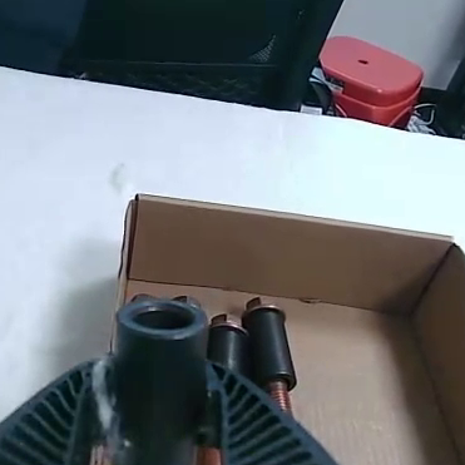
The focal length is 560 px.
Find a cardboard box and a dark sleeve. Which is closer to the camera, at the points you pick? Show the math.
Cardboard box: pixel (291, 248), depth ≈ 27.6 cm
Dark sleeve: pixel (159, 344), depth ≈ 11.1 cm
Compare the depths: 11.1 < 27.6
Closer: dark sleeve
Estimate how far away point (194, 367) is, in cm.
11.7
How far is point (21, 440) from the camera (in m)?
0.101
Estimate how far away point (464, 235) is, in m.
0.370
